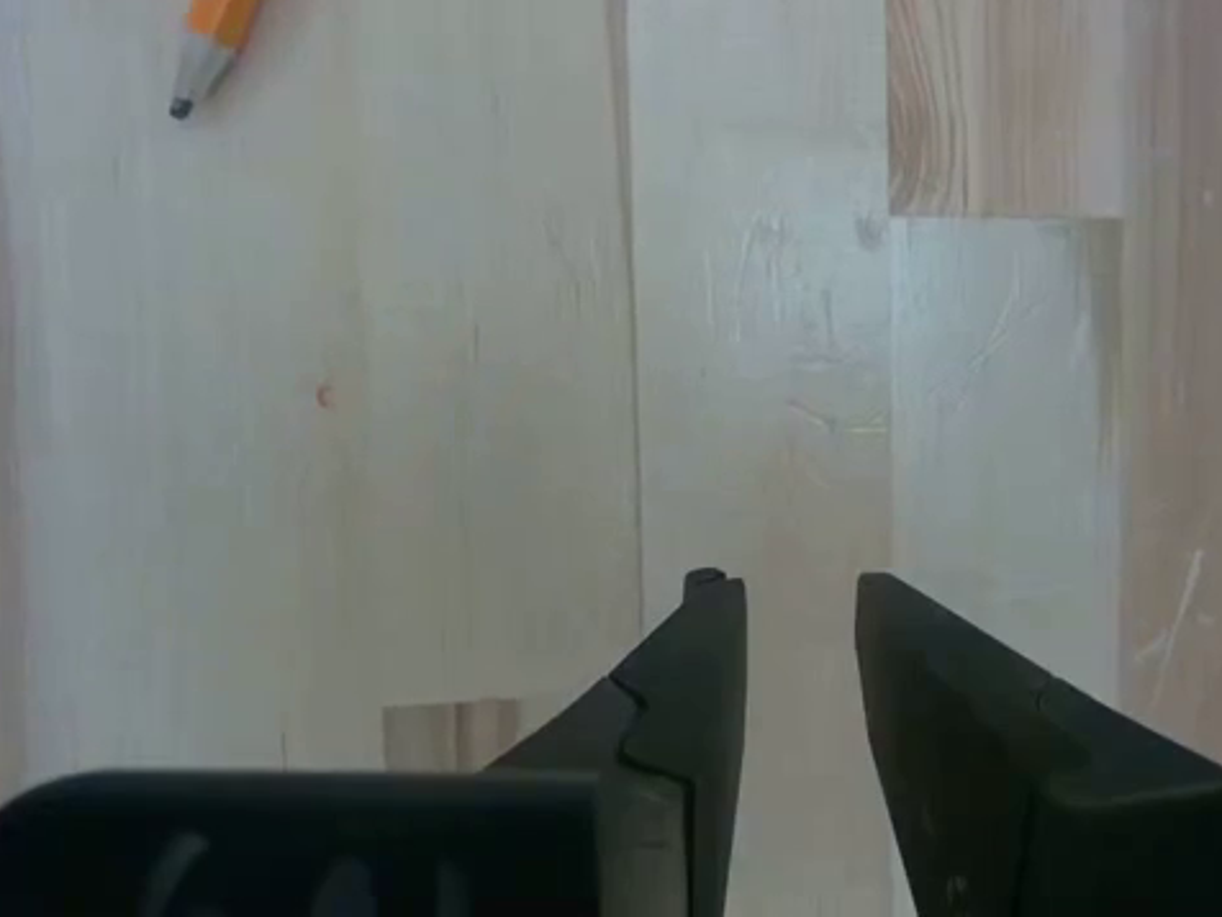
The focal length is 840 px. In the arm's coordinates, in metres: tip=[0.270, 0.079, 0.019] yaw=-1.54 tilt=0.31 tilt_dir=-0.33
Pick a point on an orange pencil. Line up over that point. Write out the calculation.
Orange pencil: at (211, 60)
Where the gripper would land: (764, 554)
Offset right in the picture ~ -0.087 m
Offset up in the picture ~ 0.078 m
Picture right, in the arm's axes = (cos(yaw), sin(yaw)) = (cos(-1.54), sin(-1.54)) = (0.031, -1.000)
Picture up, in the arm's axes = (-sin(yaw), cos(yaw)) = (1.000, 0.031)
Move = offset right * picture right + offset up * picture up = -0.087 * (0.031, -1.000) + 0.078 * (1.000, 0.031) = (0.075, 0.089) m
New position = tip + move = (0.270, 0.079) + (0.075, 0.089) = (0.345, 0.168) m
Distance to move = sqrt(0.075**2 + 0.089**2) = 0.116 m
Lined up before the move (within 0.02 m)? 0.116 >= 0.02, so no
